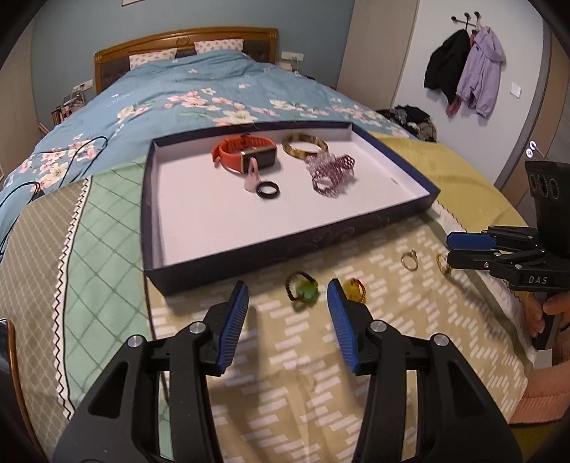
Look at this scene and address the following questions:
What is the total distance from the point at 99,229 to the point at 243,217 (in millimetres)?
142

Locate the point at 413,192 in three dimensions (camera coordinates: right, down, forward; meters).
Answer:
(0.166, -0.049, 0.252)

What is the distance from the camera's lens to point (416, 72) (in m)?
1.278

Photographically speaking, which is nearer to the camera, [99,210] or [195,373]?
[195,373]

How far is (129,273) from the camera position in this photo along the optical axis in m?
0.129

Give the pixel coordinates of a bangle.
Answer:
(304,144)

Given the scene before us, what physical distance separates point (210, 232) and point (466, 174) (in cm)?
51.3

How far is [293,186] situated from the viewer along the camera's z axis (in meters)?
0.221

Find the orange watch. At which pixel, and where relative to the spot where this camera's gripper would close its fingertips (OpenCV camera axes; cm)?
(245, 154), offset (-4.1, -10.9, 7.7)

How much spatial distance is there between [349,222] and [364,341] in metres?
0.100

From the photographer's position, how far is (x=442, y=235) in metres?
0.208

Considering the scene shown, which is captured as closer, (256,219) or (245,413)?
(245,413)

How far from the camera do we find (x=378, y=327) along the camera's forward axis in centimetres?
7.4

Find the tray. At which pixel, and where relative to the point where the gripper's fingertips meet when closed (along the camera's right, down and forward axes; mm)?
(199, 228), offset (-71, -36, 38)

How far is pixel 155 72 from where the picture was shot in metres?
1.106

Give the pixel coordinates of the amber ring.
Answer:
[356,287]

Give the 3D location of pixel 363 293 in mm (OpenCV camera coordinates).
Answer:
(53, 45, 144)

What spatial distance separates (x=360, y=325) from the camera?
7.9 centimetres

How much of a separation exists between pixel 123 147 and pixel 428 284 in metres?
0.551

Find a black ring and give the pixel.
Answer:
(268, 189)

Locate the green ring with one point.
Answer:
(302, 287)

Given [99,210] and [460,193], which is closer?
[99,210]

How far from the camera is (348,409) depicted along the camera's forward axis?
0.092 m
